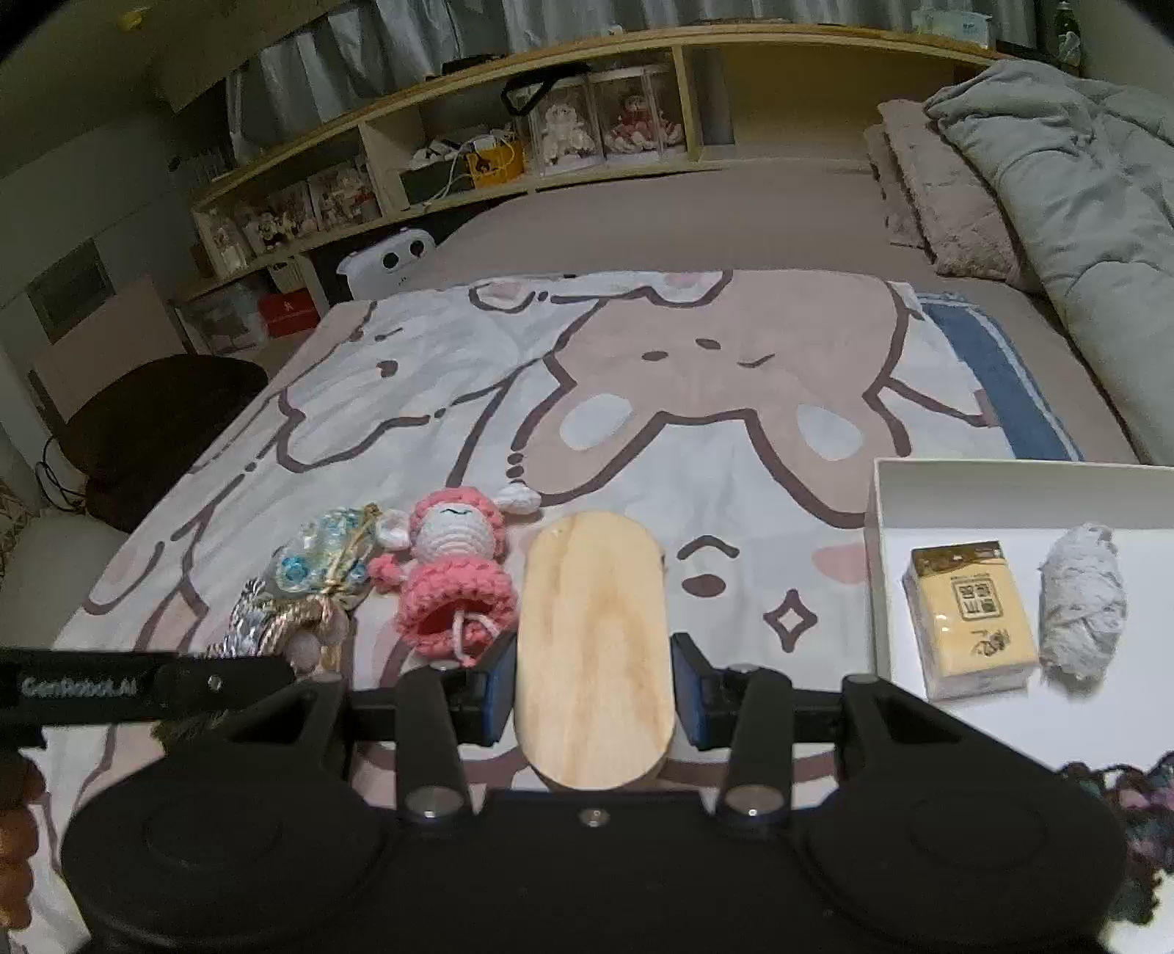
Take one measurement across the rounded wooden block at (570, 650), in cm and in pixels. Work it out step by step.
True size ≈ 3.7 cm
Endpoints: (516, 650), (669, 650)
Apparent size = 669 − 516 = 153 px
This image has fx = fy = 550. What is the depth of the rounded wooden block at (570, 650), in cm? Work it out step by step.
Depth = focal length × true size ÷ apparent size = 550 × 3.7 ÷ 153 = 13.3 cm
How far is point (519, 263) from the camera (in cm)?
69.9
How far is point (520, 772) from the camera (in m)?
0.229
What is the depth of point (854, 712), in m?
0.077
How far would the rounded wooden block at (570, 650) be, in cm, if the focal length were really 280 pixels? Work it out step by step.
Depth = focal length × true size ÷ apparent size = 280 × 3.7 ÷ 153 = 6.8 cm
